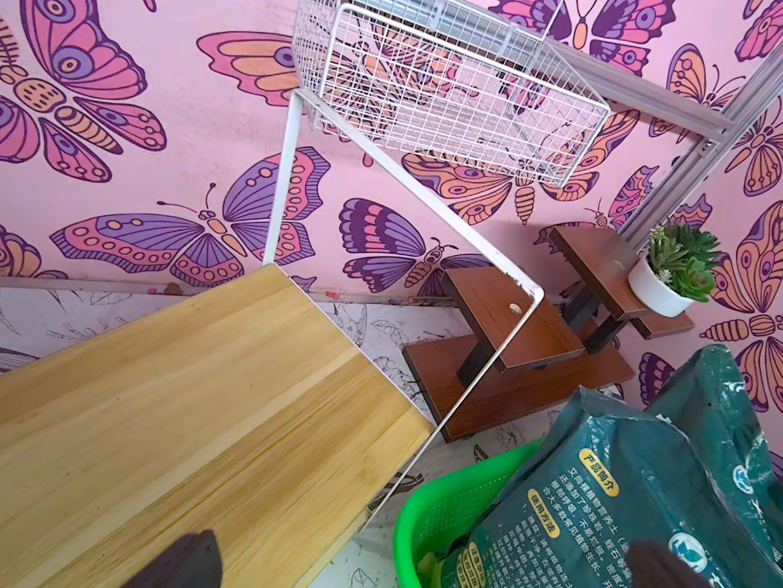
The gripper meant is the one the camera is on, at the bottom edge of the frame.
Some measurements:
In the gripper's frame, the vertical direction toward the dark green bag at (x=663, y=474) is down.
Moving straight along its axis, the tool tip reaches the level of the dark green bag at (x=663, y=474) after 0.120m.
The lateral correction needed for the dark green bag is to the right.
